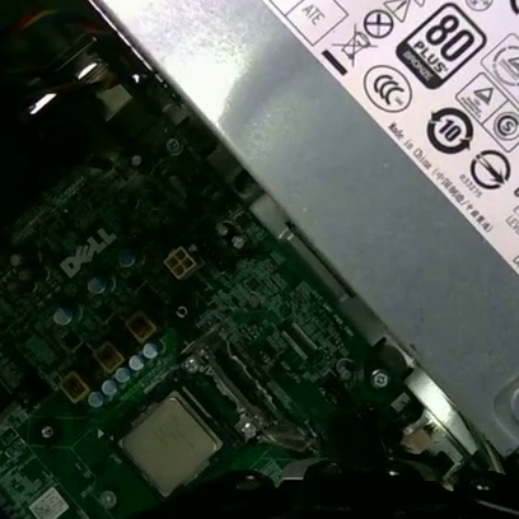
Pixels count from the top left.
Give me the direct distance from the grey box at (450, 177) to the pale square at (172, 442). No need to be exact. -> Close to 0.18 m.
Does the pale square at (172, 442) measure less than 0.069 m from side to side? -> yep
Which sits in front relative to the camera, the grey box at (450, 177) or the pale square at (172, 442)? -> The grey box is closest.
